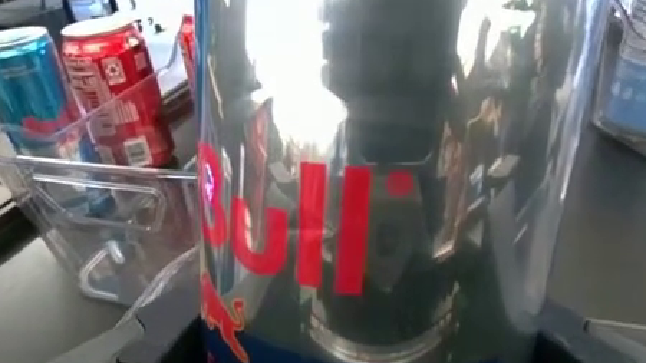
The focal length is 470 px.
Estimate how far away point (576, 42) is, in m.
0.057
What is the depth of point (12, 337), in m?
0.280
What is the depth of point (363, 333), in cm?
6.1
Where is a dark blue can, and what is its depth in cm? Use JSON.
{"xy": [363, 213], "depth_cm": 5.8}
